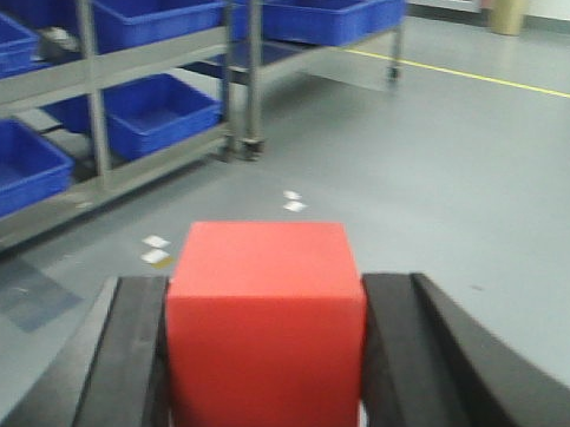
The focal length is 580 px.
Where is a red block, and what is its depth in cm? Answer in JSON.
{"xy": [268, 304], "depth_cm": 9.4}
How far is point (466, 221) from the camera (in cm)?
206.5
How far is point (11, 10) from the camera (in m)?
1.946
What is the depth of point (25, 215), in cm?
172.3
